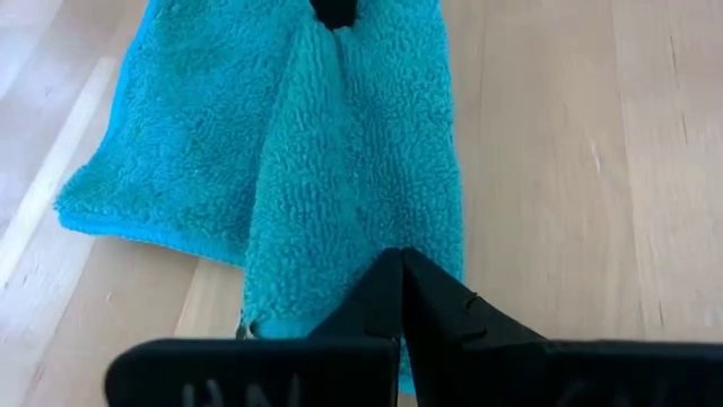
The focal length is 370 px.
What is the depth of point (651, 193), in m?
0.106
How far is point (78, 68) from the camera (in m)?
0.172
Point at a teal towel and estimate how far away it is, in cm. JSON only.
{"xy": [373, 244], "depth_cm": 10.9}
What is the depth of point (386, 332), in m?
0.061
